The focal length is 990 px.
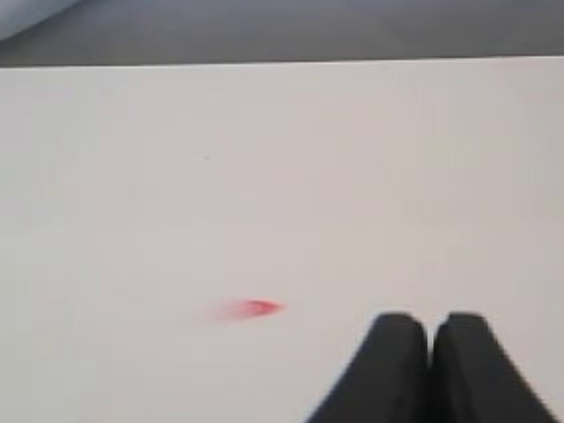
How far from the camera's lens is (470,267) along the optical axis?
1.530 feet

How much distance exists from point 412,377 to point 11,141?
595mm

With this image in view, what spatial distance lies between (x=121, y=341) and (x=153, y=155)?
0.590 ft

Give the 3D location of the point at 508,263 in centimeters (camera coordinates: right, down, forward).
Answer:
(10.8, 2.5, 46.5)

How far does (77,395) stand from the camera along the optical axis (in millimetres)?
435

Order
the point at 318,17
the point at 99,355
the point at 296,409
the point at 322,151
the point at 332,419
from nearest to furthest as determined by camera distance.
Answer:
the point at 332,419
the point at 296,409
the point at 99,355
the point at 322,151
the point at 318,17

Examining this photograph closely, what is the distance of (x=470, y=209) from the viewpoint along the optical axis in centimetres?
51.1

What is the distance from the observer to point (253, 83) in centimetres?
69.2

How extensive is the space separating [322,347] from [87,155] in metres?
0.255

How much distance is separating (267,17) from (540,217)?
58.9 cm

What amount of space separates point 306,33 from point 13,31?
1.015 feet

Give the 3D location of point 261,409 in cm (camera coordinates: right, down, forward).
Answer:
(-0.7, 8.0, 40.9)

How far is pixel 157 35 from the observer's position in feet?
3.481

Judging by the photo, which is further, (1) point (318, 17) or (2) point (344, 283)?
(1) point (318, 17)

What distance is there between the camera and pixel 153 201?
56.8 cm

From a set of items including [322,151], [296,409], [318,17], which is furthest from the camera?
[318,17]

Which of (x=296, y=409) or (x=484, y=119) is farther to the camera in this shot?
(x=484, y=119)

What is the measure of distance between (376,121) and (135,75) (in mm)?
209

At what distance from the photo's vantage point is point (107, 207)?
569mm

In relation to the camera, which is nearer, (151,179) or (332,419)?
(332,419)

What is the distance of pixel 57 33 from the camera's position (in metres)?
1.079

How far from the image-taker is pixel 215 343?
0.450 m

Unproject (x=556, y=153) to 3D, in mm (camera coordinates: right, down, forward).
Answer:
(155, -33, 546)
